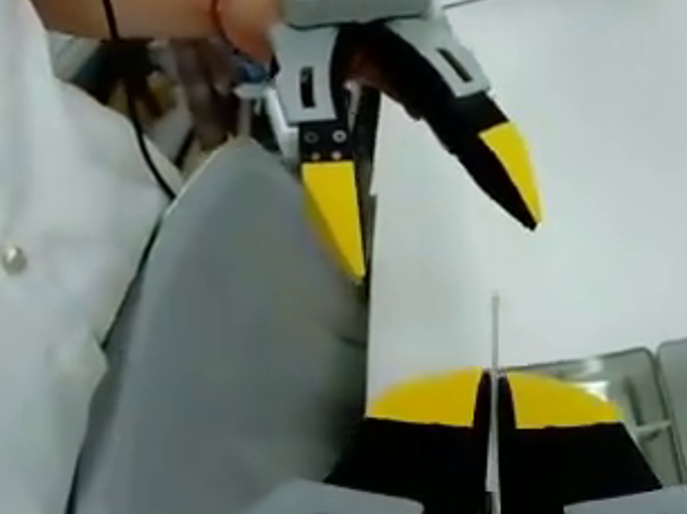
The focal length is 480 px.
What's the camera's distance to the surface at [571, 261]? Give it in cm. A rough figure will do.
35 centimeters.
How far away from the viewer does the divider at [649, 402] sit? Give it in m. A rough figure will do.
0.25 meters.
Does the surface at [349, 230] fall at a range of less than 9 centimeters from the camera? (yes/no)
No.
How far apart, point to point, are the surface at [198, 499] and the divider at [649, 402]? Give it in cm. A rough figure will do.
29 centimeters.
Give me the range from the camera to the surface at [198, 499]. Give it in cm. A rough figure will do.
27 centimeters.
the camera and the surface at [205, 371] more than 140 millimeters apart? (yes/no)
Yes.
